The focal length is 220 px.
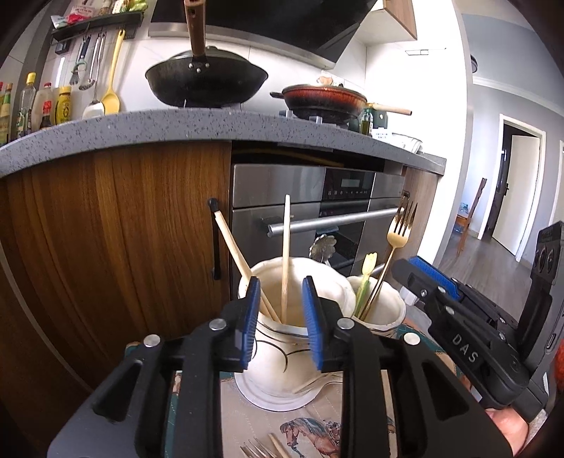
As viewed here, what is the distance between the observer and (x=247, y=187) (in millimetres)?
359

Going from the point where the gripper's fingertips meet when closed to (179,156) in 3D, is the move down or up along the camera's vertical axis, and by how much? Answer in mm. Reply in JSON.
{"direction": "up", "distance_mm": 142}

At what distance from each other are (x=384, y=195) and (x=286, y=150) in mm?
343

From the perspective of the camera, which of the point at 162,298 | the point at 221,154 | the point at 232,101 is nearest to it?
the point at 221,154

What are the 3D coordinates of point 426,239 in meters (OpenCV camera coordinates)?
(0.787, 0.044, 0.966)

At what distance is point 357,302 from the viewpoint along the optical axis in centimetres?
21.5

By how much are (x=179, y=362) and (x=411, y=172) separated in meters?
0.832

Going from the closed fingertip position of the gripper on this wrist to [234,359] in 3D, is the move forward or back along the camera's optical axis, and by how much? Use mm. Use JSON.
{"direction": "back", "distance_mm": 63}

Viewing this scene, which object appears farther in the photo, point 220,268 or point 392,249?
point 220,268

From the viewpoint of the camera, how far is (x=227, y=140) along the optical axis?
0.959 ft

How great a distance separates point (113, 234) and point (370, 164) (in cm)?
70.6

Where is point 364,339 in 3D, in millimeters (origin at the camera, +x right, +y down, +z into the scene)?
(31, 40, 69)

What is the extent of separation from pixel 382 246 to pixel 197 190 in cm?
65.8

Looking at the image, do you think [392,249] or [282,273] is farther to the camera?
[392,249]

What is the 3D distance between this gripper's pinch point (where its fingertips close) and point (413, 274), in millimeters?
104

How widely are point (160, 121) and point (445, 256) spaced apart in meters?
2.410

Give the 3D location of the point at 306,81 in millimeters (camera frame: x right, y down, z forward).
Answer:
(138, -747, 890)

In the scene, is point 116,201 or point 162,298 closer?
point 116,201

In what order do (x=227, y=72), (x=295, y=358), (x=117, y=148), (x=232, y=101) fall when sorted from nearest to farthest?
(x=295, y=358), (x=117, y=148), (x=227, y=72), (x=232, y=101)

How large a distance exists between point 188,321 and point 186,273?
0.122m

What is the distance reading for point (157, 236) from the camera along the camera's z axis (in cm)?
30.4

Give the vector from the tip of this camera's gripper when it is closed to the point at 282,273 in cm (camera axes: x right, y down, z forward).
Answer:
(0.3, 0.0, 4.8)

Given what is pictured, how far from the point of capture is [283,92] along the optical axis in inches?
26.82

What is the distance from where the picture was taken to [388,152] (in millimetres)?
490

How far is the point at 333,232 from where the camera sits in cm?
53.0

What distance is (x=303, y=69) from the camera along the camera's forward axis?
0.852 metres

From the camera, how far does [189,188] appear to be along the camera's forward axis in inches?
12.03
